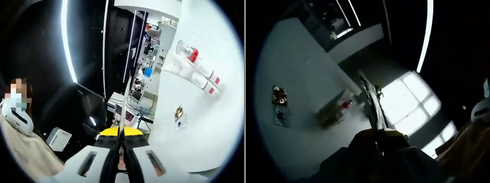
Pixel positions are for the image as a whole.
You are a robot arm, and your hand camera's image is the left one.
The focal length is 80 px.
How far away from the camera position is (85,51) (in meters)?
2.20

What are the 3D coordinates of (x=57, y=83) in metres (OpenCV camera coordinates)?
(-1.636, -0.188, 1.548)

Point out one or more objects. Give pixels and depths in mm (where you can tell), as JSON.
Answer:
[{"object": "thin flat sachet", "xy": [124, 103]}, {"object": "gold-patterned sachet", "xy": [178, 112], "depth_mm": 300}, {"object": "white tabletop", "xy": [205, 114]}, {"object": "red-capped clear bottle", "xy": [186, 51]}]

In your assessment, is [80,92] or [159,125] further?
[80,92]

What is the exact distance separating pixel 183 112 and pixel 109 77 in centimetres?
396.6

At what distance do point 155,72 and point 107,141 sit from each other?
2.93 metres

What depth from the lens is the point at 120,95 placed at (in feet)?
16.54

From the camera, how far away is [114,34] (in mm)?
2773

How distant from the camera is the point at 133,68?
5875mm

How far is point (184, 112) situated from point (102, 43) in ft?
9.99

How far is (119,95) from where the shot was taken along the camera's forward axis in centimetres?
507.9

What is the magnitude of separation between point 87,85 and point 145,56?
164.52 inches

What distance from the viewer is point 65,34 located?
97.9 cm

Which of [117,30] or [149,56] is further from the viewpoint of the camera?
[149,56]

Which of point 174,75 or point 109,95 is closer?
point 174,75

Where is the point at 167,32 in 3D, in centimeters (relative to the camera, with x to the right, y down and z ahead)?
(64.7, -81.5, 75.1)

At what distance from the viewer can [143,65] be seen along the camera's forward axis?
5244 mm

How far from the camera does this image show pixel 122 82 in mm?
5564
